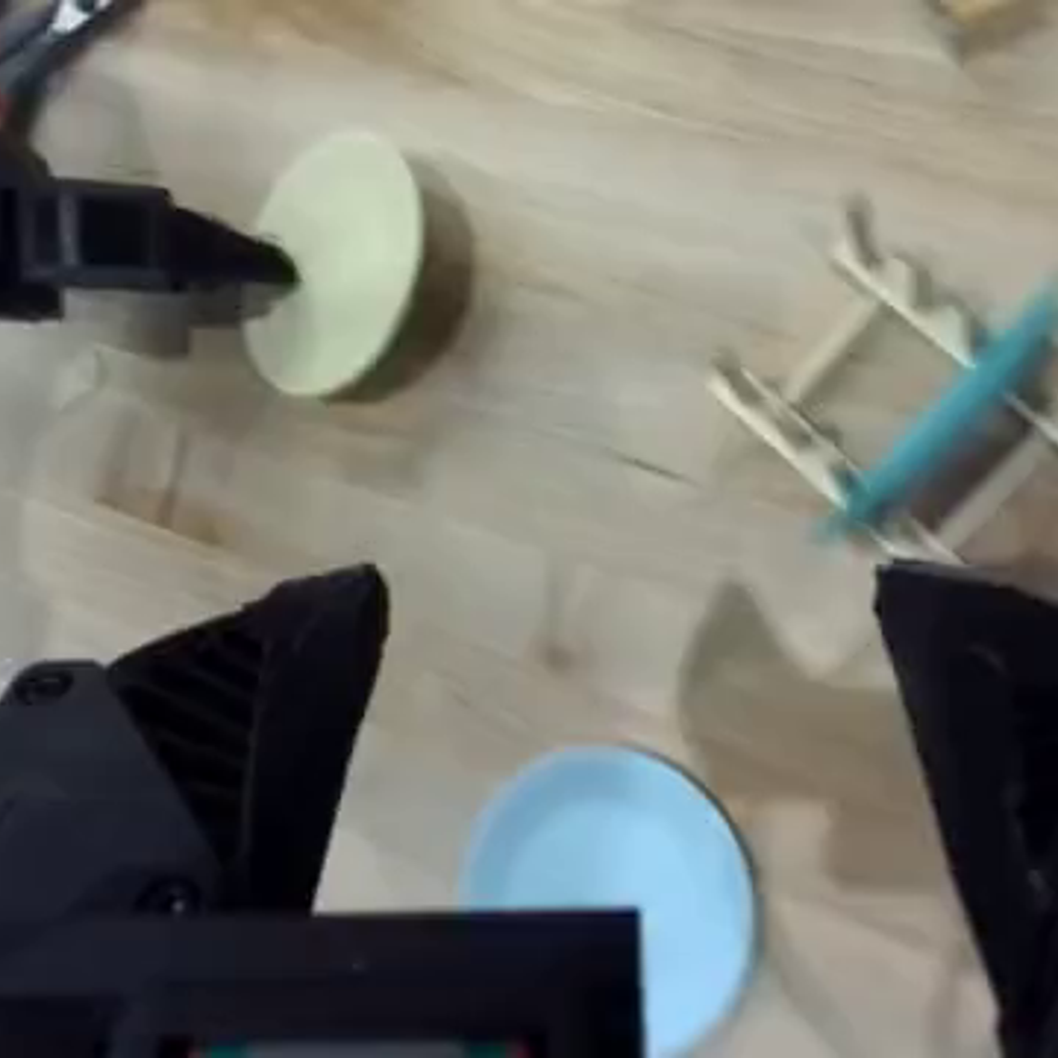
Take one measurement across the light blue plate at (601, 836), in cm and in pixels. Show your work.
True size ≈ 11.3 cm
Edges: (509, 785), (745, 979)
Apparent size = √((745 - 509)² + (979 - 785)²) = 306 px
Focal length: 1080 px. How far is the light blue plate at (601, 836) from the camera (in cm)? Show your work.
Distance = focal length × true size / apparent size = 1080 × 11.3 / 306 = 39.9 cm
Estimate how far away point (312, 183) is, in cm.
47.1
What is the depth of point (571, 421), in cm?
44.1
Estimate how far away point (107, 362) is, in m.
0.507
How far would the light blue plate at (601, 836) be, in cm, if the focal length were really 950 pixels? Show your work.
Distance = focal length × true size / apparent size = 950 × 11.3 / 306 = 35.1 cm
